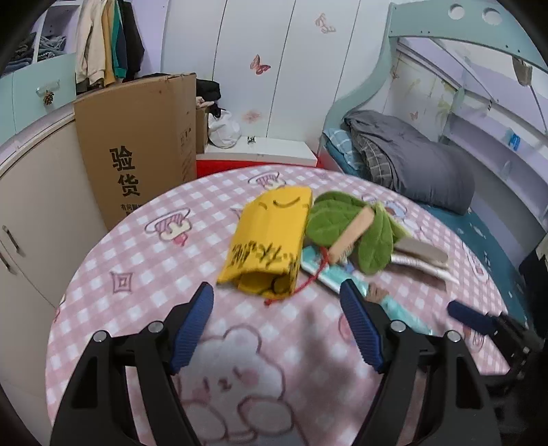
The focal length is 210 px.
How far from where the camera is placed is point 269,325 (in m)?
0.14

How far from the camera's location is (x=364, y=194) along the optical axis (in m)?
0.30

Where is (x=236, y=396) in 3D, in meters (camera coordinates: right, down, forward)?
(-0.024, 0.103, 0.098)

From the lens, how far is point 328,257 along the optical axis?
0.18 m

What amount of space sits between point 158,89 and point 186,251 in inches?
23.46

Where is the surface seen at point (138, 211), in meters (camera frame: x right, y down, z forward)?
(-0.155, -0.020, 0.202)

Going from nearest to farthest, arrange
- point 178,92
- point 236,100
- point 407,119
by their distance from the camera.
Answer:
point 178,92 < point 236,100 < point 407,119

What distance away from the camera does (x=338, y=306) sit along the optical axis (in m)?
0.16

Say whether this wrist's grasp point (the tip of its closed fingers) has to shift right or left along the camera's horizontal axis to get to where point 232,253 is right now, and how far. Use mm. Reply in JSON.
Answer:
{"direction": "left", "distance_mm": 32}

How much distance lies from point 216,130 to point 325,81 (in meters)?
0.76

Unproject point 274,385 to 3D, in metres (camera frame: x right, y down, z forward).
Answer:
(-0.001, 0.099, 0.108)

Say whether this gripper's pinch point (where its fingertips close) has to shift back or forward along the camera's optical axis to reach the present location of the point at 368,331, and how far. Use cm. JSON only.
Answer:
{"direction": "back", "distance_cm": 5.7}

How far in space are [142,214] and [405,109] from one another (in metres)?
1.75

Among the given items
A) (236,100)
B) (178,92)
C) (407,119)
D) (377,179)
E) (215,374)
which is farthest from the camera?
(407,119)

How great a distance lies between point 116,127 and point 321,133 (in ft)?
4.07

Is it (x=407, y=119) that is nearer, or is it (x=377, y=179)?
(x=377, y=179)

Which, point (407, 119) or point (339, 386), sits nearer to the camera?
point (339, 386)

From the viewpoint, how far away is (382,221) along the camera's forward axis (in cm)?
17.9

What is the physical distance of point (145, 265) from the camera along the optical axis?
156 millimetres

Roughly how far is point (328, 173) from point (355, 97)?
1.22m

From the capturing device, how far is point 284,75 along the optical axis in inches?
41.15

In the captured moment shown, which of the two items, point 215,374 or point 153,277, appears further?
point 153,277

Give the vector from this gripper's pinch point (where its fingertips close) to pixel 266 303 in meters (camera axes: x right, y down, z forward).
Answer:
(-0.007, 0.021, 0.022)

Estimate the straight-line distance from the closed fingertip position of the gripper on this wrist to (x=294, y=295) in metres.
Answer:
0.04

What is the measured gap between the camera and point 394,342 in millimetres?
64

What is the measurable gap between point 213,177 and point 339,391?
27.4 centimetres

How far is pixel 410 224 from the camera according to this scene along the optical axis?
0.26m
